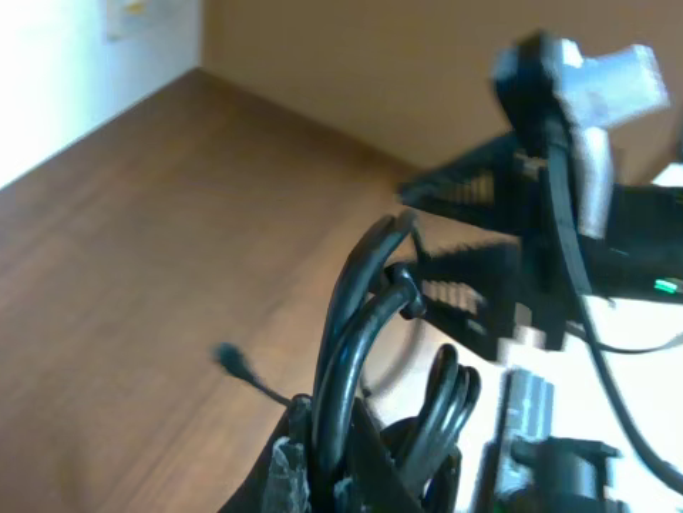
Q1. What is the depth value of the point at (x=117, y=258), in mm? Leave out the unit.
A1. 606

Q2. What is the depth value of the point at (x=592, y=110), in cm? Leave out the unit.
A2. 17.3

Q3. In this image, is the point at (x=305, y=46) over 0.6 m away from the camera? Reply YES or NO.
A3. YES

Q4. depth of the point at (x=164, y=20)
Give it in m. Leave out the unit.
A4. 0.788

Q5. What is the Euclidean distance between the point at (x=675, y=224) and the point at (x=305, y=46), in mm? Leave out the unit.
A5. 775

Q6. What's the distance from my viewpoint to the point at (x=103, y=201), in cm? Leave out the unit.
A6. 66.0

